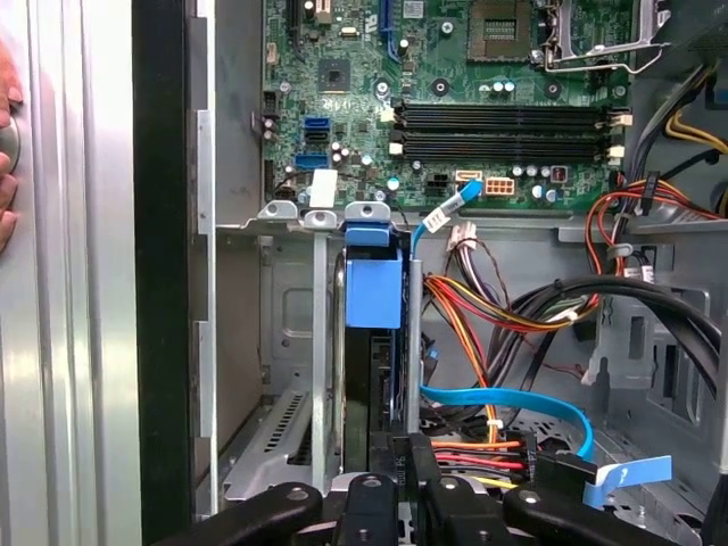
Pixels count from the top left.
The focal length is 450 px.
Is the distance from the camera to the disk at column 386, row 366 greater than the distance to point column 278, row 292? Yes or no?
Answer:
No.
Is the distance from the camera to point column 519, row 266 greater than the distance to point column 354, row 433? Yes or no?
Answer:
Yes.
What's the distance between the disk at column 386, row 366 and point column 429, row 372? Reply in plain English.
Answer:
distance from the disk at column 386, row 366 to point column 429, row 372 is roughly 13.8 cm
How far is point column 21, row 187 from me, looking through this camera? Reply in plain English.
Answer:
The image puts point column 21, row 187 at a depth of 33.7 cm.
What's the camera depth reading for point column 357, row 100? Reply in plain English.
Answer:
From the look of it, point column 357, row 100 is 30.5 cm from the camera.
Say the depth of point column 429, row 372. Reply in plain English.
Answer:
In this image, the depth of point column 429, row 372 is roughly 31.0 cm.
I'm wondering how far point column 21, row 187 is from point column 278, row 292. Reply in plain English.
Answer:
Point column 278, row 292 and point column 21, row 187 sit about 21.3 cm from each other.
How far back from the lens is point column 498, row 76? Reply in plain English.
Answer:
Point column 498, row 76 appears at a camera distance of 30.0 cm.
